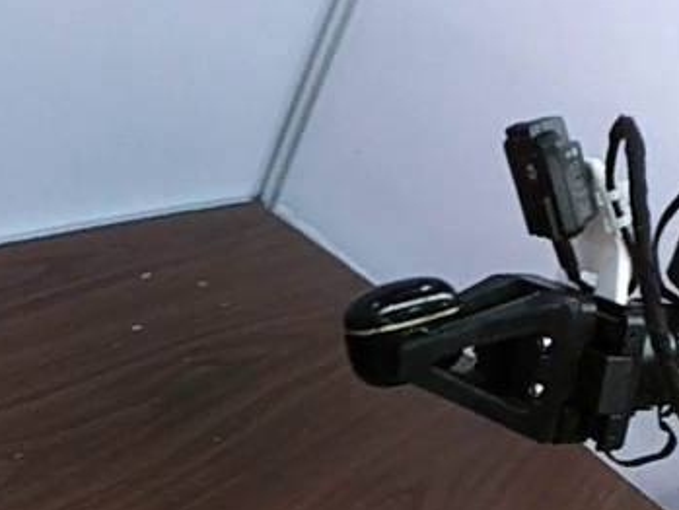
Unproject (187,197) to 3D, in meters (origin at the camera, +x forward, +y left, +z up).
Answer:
(0.809, 0.190, 0.074)

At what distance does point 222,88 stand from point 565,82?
0.392 metres

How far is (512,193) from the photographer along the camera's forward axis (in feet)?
2.445

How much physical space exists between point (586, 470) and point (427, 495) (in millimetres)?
225

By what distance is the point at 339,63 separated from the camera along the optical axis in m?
0.851

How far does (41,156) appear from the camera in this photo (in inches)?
23.51

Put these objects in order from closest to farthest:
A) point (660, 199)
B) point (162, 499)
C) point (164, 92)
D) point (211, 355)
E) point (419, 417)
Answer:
1. point (162, 499)
2. point (211, 355)
3. point (419, 417)
4. point (660, 199)
5. point (164, 92)

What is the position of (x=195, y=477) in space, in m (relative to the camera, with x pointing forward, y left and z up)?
(0.424, 0.099, -0.152)

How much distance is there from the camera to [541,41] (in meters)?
0.698

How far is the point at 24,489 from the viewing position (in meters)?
0.356

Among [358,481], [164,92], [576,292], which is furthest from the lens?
[164,92]

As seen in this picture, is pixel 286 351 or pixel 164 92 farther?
pixel 164 92

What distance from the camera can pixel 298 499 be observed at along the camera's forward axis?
0.444 metres

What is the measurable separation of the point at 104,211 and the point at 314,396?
1.092 ft

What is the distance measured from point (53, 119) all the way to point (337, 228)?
1.376 ft

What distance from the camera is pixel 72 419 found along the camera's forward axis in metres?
0.425

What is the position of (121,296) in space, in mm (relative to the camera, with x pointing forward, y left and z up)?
(575, 199, -35)

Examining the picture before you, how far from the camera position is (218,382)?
20.59 inches

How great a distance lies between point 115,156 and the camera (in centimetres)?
67.9

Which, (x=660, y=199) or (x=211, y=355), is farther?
(x=660, y=199)

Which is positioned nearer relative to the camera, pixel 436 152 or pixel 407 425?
pixel 407 425

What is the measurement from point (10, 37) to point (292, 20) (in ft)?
1.237

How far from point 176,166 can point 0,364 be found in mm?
379
